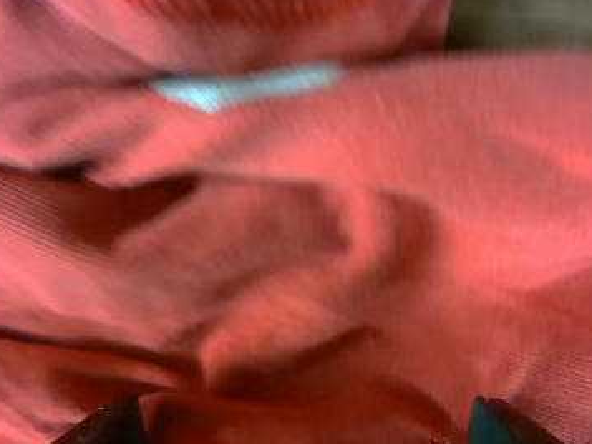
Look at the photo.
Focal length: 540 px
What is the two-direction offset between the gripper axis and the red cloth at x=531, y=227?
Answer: 36 millimetres to the right, then 33 millimetres up
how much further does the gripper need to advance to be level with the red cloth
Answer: 9 millimetres
